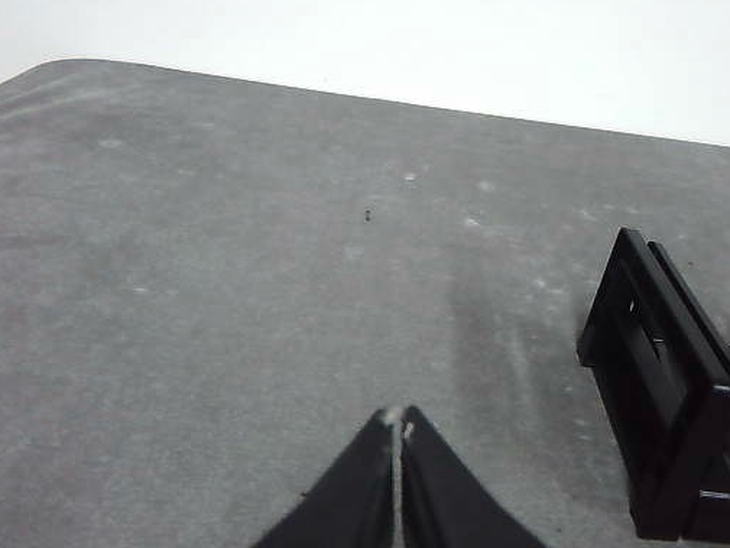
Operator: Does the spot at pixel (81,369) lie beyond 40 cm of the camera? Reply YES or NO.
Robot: NO
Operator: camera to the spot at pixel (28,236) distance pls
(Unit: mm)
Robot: 409 mm
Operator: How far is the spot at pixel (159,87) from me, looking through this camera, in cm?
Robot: 67.5 cm
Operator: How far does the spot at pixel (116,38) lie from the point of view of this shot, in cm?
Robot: 71.2 cm
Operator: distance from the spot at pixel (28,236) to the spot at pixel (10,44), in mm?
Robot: 425 mm
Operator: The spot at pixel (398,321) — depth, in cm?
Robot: 36.9 cm
